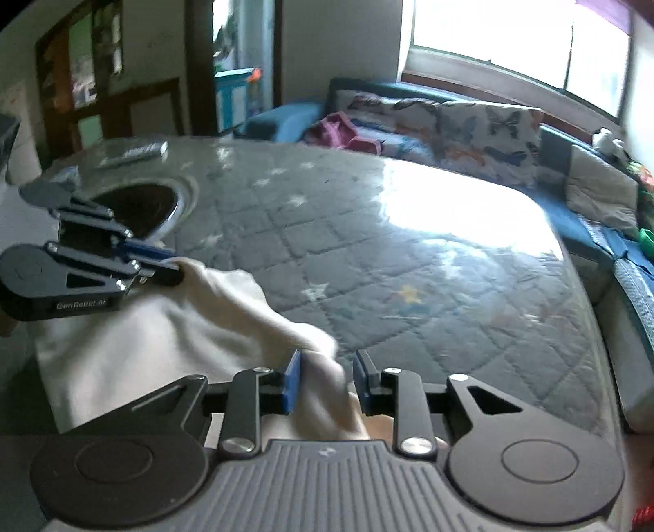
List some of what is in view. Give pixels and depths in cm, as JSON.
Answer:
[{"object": "cloth", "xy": [164, 340], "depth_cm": 17.0}, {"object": "remote", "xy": [135, 154], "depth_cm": 49.2}]

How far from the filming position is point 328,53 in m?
1.525

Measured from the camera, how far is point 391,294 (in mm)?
245

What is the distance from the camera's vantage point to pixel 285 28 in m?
1.462

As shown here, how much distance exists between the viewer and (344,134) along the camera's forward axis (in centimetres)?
136.1

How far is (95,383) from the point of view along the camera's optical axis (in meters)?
0.135

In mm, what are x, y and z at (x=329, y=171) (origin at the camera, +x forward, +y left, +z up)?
(429, -3, 168)

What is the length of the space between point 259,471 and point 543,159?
2.019m

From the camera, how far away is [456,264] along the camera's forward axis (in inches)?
10.98

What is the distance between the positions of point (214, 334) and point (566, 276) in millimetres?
368

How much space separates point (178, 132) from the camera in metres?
2.159

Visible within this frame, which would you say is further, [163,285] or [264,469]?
[163,285]

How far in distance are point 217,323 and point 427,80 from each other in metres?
2.207

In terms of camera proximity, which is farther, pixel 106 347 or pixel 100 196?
pixel 100 196

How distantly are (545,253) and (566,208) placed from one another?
146.6 cm

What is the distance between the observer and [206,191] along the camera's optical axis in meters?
0.374

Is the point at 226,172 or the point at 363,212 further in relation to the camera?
the point at 226,172

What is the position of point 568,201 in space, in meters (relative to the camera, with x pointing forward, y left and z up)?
(1.305, -1.406, 0.486)
